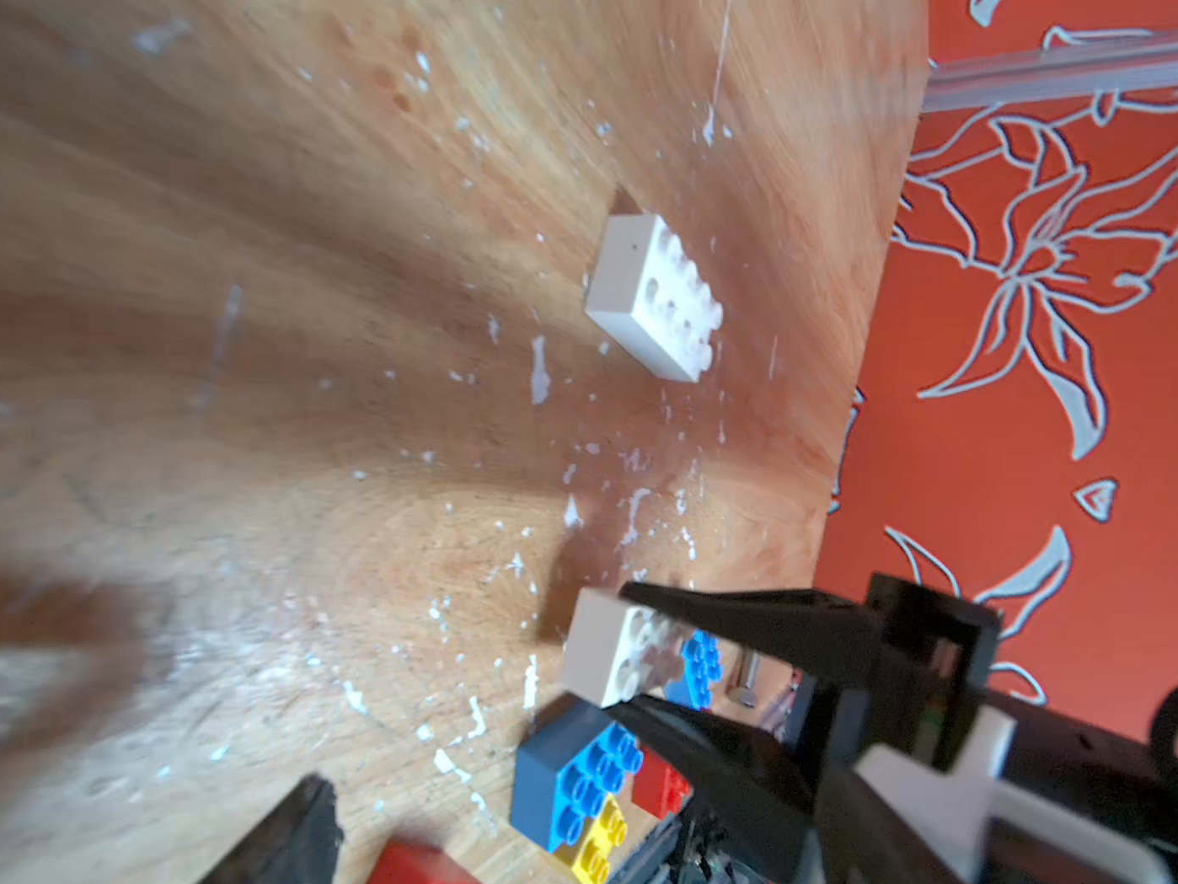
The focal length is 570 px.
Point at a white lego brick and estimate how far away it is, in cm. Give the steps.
Pixel: (651, 303)
Edge pixels: (616, 340), (690, 260)
Apparent size = √((690 − 616)² + (340 − 260)²) = 109 px
Physical size ≈ 3.5 cm
Distance from the camera = focal length × physical size ÷ apparent size = 570 × 3.5 ÷ 109 = 18.3 cm
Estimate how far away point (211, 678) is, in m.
0.109
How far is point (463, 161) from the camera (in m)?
0.134
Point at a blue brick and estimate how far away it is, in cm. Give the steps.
Pixel: (578, 760)
Edge pixels: (526, 741), (602, 806)
Apparent size = √((602 − 526)² + (806 − 741)²) = 100 px
Physical size ≈ 3.8 cm
Distance from the camera = focal length × physical size ÷ apparent size = 570 × 3.8 ÷ 100 = 21.7 cm
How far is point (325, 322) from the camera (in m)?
0.114
